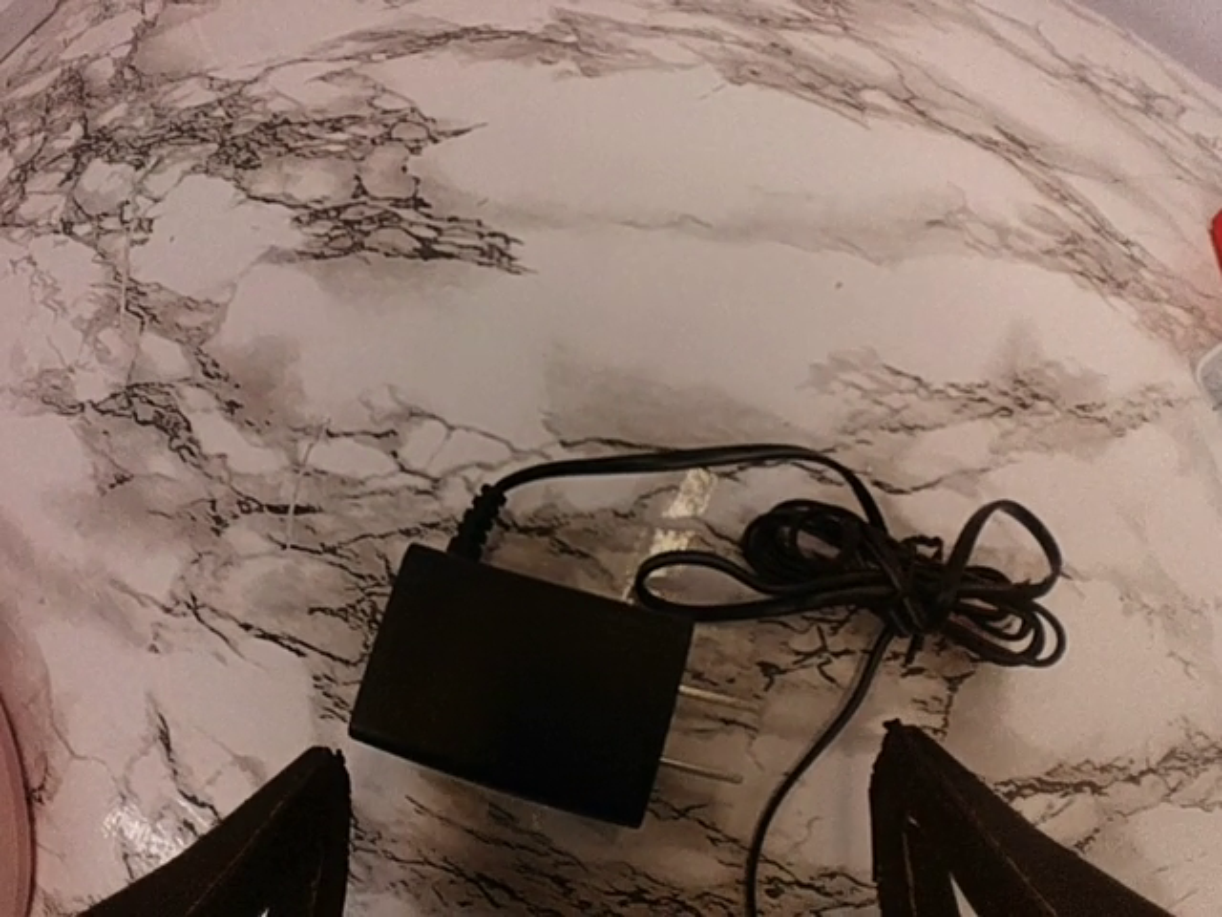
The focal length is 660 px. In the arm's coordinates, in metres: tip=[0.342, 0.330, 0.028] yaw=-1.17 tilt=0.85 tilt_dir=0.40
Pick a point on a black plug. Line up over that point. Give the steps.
Black plug: at (531, 688)
Spot straight below the gripper: (601, 787)
Error right in the image ≈ -0.011 m
Error up in the image ≈ 0.015 m
Image right, in the arm's axes = (cos(yaw), sin(yaw)) = (cos(-1.17), sin(-1.17)) = (0.390, -0.921)
Image up, in the arm's axes = (-sin(yaw), cos(yaw)) = (0.921, 0.390)
Move = error right × image right + error up × image up = -0.011 × (0.390, -0.921) + 0.015 × (0.921, 0.390) = (0.010, 0.016) m
Goal = tip + move = (0.342, 0.330) + (0.010, 0.016) = (0.352, 0.346) m
Length of the move = √(0.010² + 0.016²) = 0.019 m
Already lined up (within 0.02 m)? 0.019 < 0.02, so yes
